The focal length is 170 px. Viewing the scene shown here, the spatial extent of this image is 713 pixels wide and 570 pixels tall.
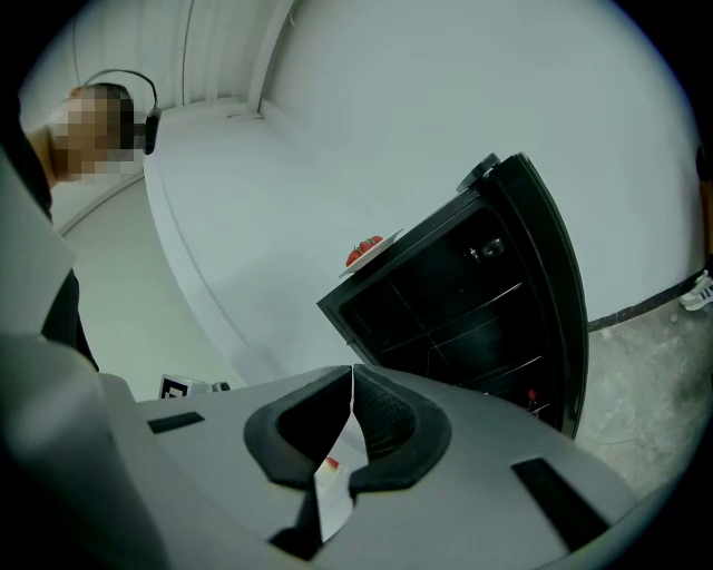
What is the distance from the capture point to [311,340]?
0.697 meters

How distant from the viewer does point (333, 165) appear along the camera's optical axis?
3.068 feet

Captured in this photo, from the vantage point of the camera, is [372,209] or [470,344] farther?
[372,209]

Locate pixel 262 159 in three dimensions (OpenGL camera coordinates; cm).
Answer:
(-60.6, 79.6, -85.0)

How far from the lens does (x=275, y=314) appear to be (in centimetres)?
65.9

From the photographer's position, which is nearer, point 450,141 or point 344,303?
point 344,303

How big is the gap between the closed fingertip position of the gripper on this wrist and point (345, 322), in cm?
23.4

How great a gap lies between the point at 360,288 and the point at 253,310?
1.779 ft

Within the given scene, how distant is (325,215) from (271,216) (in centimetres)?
30.9

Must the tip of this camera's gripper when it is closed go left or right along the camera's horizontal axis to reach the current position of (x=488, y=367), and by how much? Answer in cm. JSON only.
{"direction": "right", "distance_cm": 51.8}

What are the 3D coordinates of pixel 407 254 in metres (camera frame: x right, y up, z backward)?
(0.078, 0.046, -0.253)

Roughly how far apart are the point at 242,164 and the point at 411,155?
97.3 cm

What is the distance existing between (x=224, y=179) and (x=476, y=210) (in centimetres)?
113.4

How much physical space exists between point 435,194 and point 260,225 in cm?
86.7

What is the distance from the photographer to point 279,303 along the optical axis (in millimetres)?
680

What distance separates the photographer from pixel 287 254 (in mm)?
764

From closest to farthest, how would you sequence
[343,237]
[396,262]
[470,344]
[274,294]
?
[396,262]
[470,344]
[274,294]
[343,237]

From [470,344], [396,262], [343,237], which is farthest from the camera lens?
[343,237]

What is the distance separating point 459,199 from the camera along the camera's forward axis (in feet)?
0.658

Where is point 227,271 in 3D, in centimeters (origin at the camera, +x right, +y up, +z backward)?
(-54.7, 5.3, -61.0)

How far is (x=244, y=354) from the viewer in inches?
21.68

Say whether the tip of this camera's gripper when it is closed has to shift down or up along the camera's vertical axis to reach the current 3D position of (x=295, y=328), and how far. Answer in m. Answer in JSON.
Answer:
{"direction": "down", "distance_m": 0.141}

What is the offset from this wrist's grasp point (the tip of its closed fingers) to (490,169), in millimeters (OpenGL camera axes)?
(167, 189, -39)

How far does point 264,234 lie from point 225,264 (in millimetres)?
231

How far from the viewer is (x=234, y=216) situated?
681 millimetres

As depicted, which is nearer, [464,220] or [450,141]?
[464,220]

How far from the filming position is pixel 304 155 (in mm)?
1002
